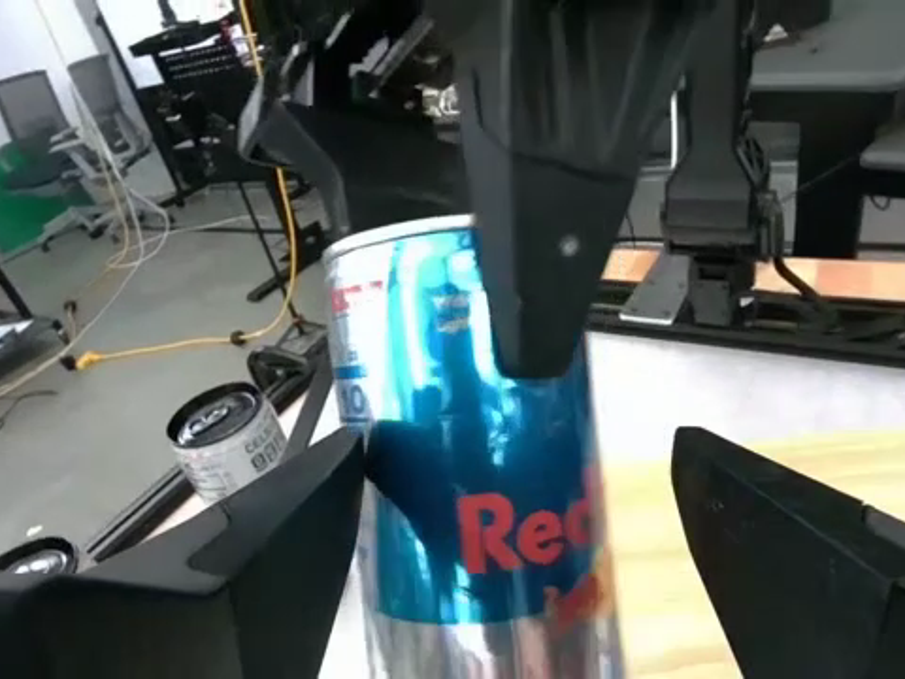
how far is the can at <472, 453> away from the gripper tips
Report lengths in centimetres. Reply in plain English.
The straight-line distance between the gripper tips and the can at <472, 453> is 0.8 centimetres.
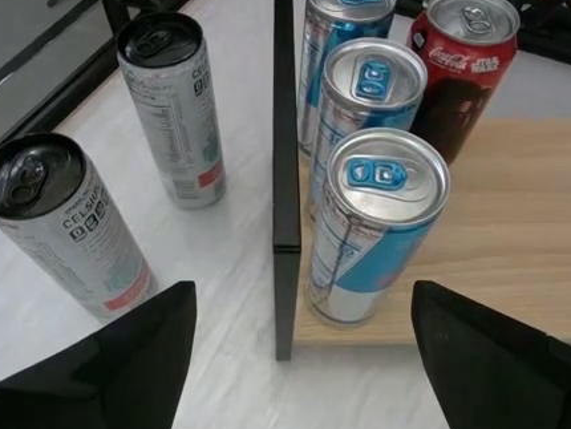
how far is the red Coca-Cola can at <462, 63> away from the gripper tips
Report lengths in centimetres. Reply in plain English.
The straight-line distance between the gripper tips and the red Coca-Cola can at <462, 63> is 20.6 centimetres.
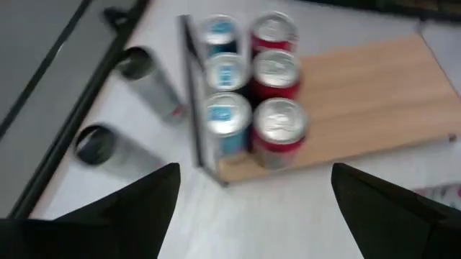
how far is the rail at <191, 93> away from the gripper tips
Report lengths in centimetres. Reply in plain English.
The straight-line distance between the gripper tips and the rail at <191, 93> is 16.5 centimetres.
